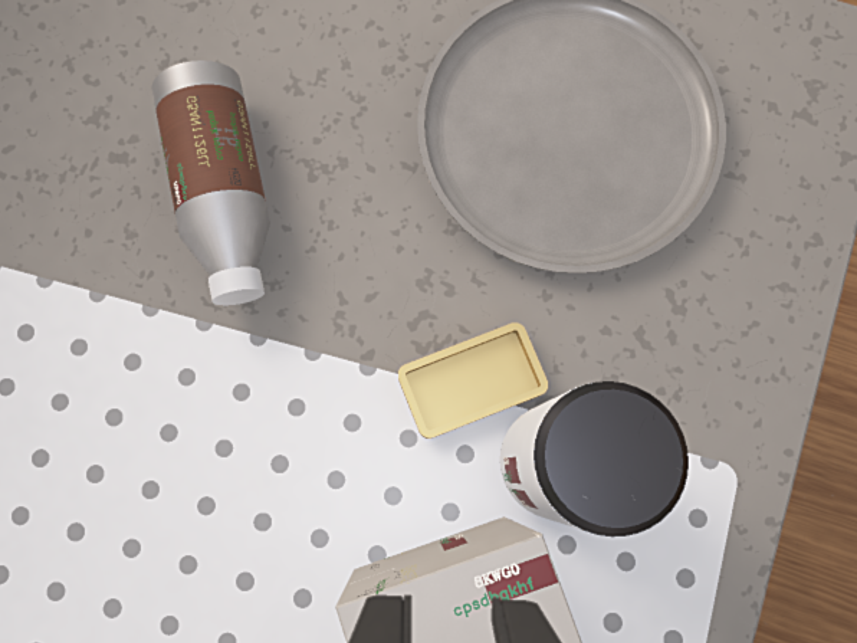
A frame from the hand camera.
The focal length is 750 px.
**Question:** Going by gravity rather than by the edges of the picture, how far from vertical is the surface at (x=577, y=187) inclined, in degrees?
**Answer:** 90

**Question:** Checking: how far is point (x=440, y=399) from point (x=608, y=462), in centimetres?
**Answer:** 14.0

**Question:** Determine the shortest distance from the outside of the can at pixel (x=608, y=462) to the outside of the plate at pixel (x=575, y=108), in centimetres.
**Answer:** 7.8

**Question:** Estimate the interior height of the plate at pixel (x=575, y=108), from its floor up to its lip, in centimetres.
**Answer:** 1.0

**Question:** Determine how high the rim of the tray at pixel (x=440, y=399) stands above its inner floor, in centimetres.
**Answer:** 0.8

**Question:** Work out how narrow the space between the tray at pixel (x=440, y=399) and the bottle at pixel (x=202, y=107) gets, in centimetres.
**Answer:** 9.0

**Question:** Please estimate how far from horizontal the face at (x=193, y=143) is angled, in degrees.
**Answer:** 8

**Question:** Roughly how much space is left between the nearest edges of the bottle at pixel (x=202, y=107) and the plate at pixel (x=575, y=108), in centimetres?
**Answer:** 9.8

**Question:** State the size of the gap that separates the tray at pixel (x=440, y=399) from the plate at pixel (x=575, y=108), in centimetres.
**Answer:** 3.5

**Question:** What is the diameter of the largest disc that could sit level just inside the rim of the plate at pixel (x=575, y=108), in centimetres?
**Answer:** 18.0

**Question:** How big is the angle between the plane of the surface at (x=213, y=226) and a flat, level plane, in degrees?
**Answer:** 27

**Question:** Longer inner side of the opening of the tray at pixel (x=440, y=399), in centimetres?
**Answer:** 7.1

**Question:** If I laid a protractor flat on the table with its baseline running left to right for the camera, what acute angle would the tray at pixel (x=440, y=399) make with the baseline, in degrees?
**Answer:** 22

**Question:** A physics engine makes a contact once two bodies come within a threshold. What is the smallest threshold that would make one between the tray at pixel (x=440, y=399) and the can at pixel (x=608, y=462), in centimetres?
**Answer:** 0.6

